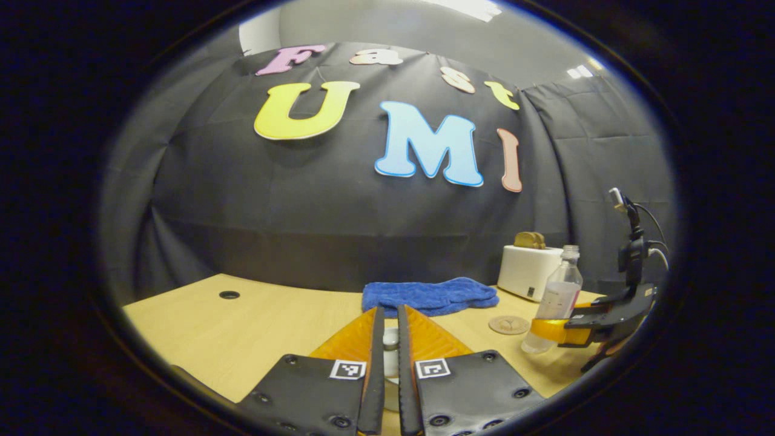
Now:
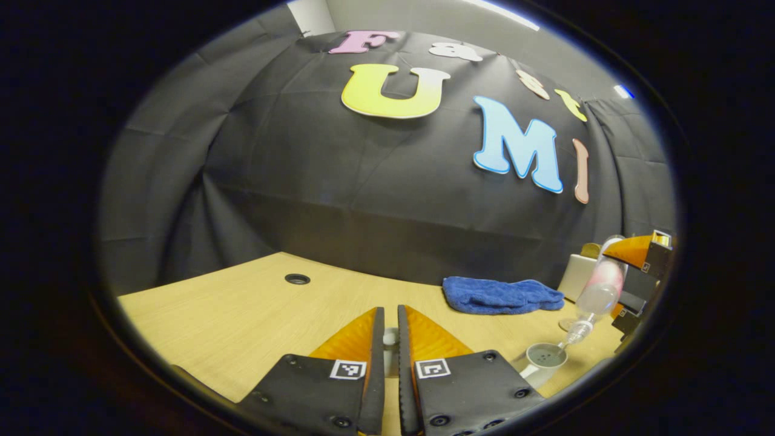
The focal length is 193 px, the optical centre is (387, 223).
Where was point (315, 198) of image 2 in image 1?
[237, 223]
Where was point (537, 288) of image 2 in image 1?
[468, 285]
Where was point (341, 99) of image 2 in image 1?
[254, 126]
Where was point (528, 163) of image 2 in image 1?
[438, 162]
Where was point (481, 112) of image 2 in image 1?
[387, 118]
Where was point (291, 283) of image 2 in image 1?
[225, 299]
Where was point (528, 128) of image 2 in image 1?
[441, 126]
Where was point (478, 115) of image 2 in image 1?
[384, 121]
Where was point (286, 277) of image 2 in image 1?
[220, 294]
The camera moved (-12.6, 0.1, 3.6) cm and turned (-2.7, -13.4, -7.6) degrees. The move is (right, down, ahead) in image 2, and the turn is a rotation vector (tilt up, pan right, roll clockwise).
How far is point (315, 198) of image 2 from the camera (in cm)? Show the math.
Match in image 1: (237, 223)
Lens distortion: too large to triangulate
Depth ≈ 49.6 cm
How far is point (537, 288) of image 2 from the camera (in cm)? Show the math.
Match in image 1: (468, 285)
Lens distortion: too large to triangulate
Depth ≈ 42.2 cm
